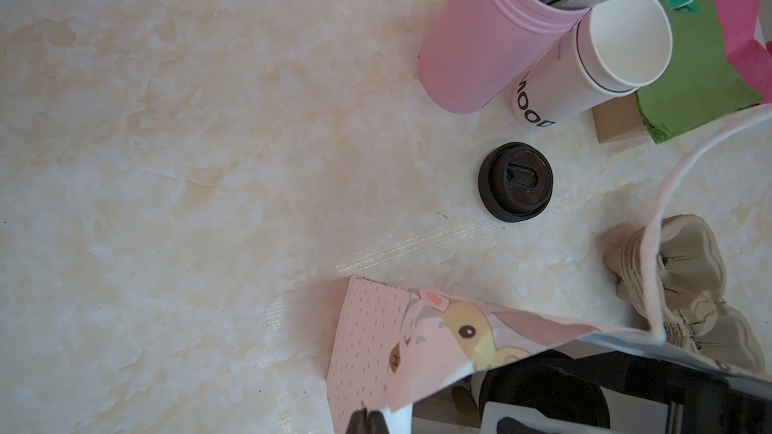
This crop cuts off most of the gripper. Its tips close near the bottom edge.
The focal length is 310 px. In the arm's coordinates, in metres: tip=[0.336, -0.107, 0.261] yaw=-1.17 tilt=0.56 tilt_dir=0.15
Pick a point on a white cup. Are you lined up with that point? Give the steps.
White cup: at (611, 55)
Spot straight below the gripper: (327, 316)
Gap right in the image ~ 0.244 m
Gap up in the image ~ 0.224 m
Image right, in the arm's axes = (cos(yaw), sin(yaw)) = (cos(-1.17), sin(-1.17)) = (0.390, -0.921)
Image up, in the arm's axes = (-sin(yaw), cos(yaw)) = (0.921, 0.390)
Move = gap right * image right + gap up * image up = 0.244 * (0.390, -0.921) + 0.224 * (0.921, 0.390) = (0.301, -0.137) m
Target = tip + move = (0.336, -0.107) + (0.301, -0.137) = (0.637, -0.244) m
Length of the move = sqrt(0.301**2 + (-0.137)**2) = 0.331 m
Lined up (within 0.02 m)? 0.331 >= 0.02, so no
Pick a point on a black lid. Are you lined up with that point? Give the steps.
Black lid: at (516, 172)
Spot straight below the gripper: (327, 316)
Gap right in the image ~ 0.218 m
Gap up in the image ~ 0.154 m
Image right, in the arm's axes = (cos(yaw), sin(yaw)) = (cos(-1.17), sin(-1.17)) = (0.390, -0.921)
Image up, in the arm's axes = (-sin(yaw), cos(yaw)) = (0.921, 0.390)
Move = gap right * image right + gap up * image up = 0.218 * (0.390, -0.921) + 0.154 * (0.921, 0.390) = (0.227, -0.141) m
Target = tip + move = (0.336, -0.107) + (0.227, -0.141) = (0.563, -0.248) m
Length of the move = sqrt(0.227**2 + (-0.141)**2) = 0.267 m
Lined up (within 0.02 m)? 0.267 >= 0.02, so no
